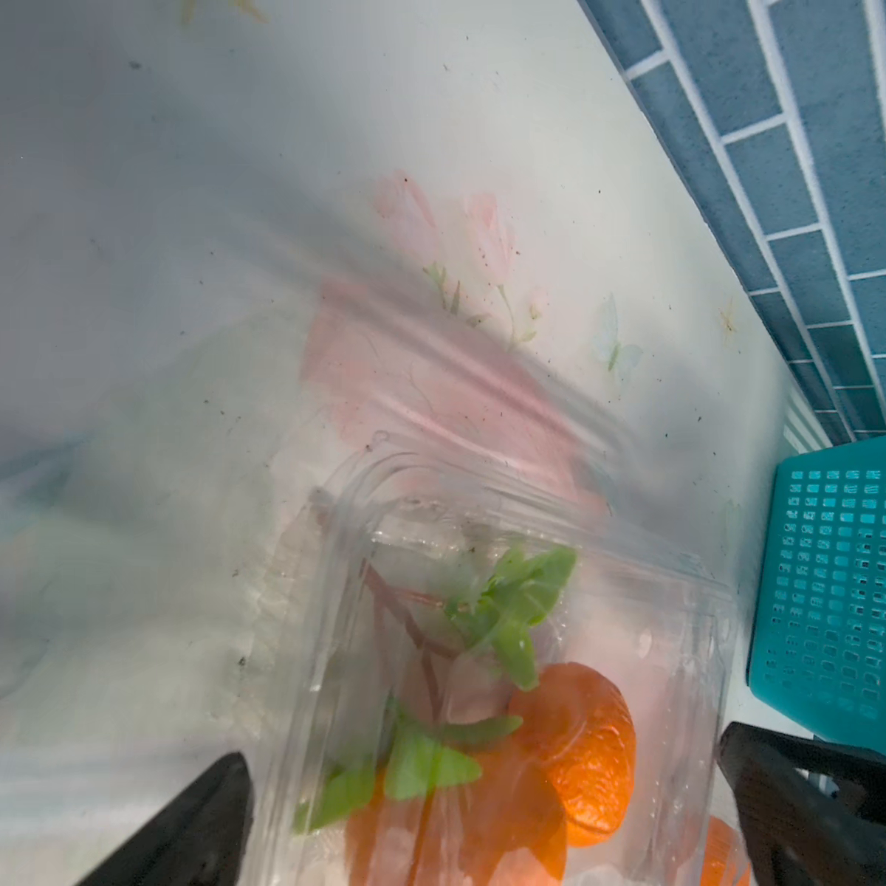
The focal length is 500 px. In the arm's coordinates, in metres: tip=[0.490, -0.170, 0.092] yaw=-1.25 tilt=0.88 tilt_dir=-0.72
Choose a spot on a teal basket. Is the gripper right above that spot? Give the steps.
Teal basket: pixel (844, 662)
Going straight down, the gripper lands at: (314, 646)
Offset right in the picture ≈ 0.364 m
Offset up in the picture ≈ -0.098 m
Picture right, in the arm's axes = (cos(yaw), sin(yaw)) = (cos(-1.25), sin(-1.25)) = (0.315, -0.949)
Picture up, in the arm's axes = (-sin(yaw), cos(yaw)) = (0.949, 0.315)
Move = offset right * picture right + offset up * picture up = 0.364 * (0.315, -0.949) + (-0.098) * (0.949, 0.315) = (0.022, -0.376) m
Target = tip + move = (0.490, -0.170) + (0.022, -0.376) = (0.512, -0.546) m
Distance to move = sqrt(0.022^2 + (-0.376)^2) = 0.377 m
Lined up (within 0.02 m)? 0.377 >= 0.02, so no
